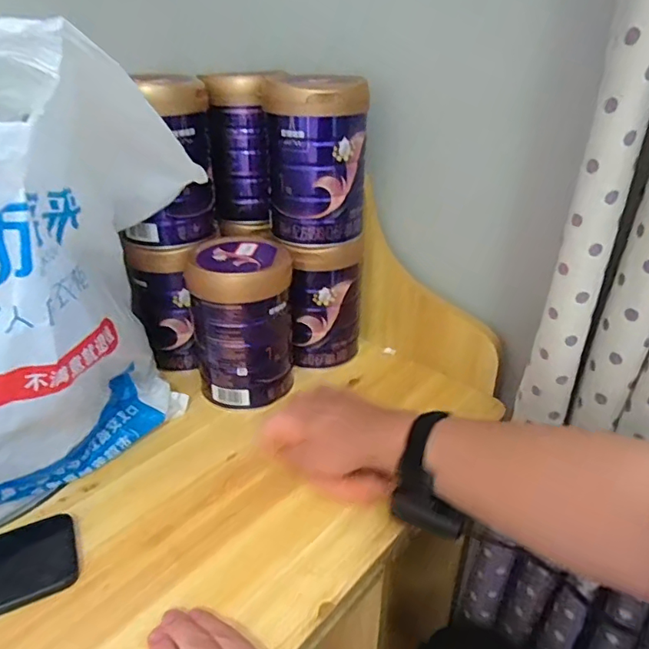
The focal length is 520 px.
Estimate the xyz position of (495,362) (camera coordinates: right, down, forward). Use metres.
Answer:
(0.222, 0.049, 0.677)

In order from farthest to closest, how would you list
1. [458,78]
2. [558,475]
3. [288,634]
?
1. [458,78]
2. [288,634]
3. [558,475]

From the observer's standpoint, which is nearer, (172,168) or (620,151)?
(620,151)

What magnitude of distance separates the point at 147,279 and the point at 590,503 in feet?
1.811

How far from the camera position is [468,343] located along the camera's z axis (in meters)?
0.691

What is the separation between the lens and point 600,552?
0.361 metres

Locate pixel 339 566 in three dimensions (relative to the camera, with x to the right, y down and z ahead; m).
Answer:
(0.013, 0.219, 0.475)

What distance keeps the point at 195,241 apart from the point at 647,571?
0.567 metres

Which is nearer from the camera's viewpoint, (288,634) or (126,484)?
(288,634)

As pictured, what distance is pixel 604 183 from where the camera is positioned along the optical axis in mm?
411

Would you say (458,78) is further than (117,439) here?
Yes

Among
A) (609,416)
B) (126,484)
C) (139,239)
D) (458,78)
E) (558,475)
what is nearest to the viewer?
(558,475)

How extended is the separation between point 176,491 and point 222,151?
1.415 feet

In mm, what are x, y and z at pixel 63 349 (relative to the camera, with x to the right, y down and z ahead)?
(-224, 21, 442)

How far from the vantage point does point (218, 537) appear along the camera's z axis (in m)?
0.499

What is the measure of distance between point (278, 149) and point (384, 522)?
432 mm

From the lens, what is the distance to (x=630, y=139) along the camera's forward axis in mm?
383

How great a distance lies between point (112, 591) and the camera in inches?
17.87

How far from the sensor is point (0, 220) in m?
0.374

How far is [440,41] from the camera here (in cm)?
70.5

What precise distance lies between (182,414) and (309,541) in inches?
9.89

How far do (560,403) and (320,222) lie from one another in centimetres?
34.1

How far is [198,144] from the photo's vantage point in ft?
2.092
